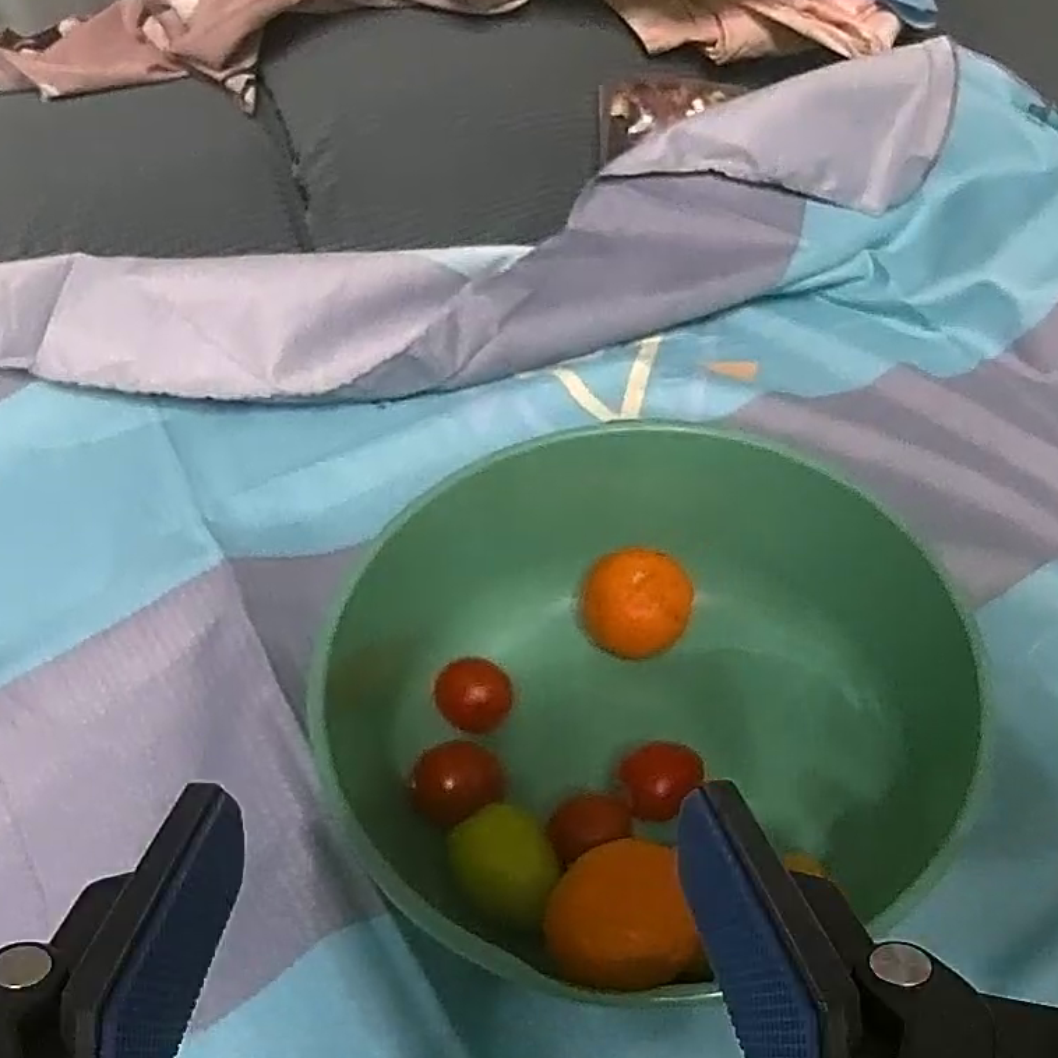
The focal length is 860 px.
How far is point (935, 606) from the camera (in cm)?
24.9
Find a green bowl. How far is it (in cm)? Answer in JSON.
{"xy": [824, 677], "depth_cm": 30.9}
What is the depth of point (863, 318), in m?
0.51
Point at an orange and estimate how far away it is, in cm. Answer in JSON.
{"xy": [638, 595], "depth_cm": 31.3}
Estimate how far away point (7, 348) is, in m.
0.44
